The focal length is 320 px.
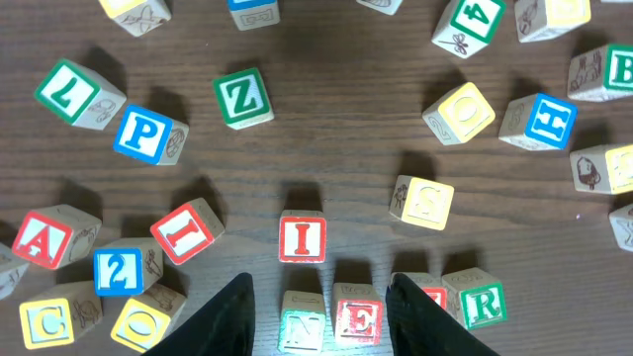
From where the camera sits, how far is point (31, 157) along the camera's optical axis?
0.731 ft

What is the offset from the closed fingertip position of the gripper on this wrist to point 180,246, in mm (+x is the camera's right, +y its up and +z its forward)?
(-86, -10, 107)

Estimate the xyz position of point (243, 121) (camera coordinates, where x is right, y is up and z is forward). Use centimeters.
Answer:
(-4.7, 3.6, 20.3)

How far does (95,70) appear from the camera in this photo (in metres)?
0.222

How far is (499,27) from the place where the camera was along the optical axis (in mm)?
237

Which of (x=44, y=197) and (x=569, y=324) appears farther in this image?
(x=569, y=324)

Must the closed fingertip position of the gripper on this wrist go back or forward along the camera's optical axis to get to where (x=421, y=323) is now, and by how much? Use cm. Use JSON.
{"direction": "back", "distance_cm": 2.9}

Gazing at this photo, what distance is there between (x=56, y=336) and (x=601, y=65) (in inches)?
15.63

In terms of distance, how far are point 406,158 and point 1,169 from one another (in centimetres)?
28.7

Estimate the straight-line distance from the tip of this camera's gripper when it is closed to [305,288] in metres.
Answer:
0.152

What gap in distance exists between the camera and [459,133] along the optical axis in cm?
20.9

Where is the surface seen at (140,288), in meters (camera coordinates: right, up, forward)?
(-0.112, -0.070, 0.202)

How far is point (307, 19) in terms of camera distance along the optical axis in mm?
229

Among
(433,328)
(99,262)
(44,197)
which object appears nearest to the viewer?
(433,328)

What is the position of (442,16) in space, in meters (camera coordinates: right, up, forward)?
(0.089, 0.117, 0.230)

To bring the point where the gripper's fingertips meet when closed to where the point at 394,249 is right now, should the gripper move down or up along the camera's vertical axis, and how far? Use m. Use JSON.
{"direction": "down", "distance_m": 0.020}

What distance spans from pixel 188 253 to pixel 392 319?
0.496ft

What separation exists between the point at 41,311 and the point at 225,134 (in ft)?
0.522

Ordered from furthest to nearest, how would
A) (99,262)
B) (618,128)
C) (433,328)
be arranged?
(618,128)
(99,262)
(433,328)

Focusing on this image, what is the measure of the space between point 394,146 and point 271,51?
4.40 inches

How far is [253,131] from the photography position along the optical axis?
23.1 centimetres

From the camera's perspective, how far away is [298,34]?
9.02 inches

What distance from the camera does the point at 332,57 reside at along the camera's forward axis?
231 mm

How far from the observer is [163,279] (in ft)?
0.763

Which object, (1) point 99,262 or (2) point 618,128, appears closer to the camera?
(1) point 99,262
